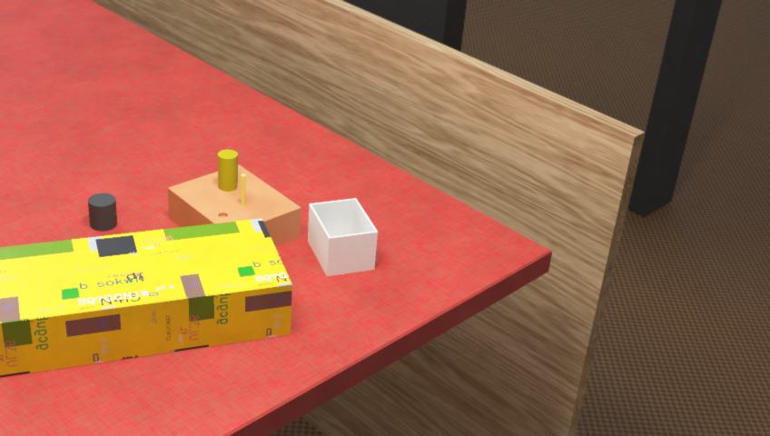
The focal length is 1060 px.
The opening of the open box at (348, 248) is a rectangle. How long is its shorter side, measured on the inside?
48 millimeters
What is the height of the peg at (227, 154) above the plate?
39 millimeters
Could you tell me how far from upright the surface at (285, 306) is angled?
0 degrees
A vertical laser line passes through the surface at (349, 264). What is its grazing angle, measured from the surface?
0 degrees
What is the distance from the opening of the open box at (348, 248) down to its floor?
44 millimeters
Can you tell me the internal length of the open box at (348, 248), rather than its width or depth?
64 millimeters
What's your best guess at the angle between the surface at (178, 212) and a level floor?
90 degrees
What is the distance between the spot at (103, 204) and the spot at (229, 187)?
130 millimeters
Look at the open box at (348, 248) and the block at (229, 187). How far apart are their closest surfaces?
10 millimeters
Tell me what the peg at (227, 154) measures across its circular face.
21 millimeters
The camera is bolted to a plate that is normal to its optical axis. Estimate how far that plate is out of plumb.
31 degrees
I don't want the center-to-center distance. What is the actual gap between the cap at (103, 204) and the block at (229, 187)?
54 millimeters
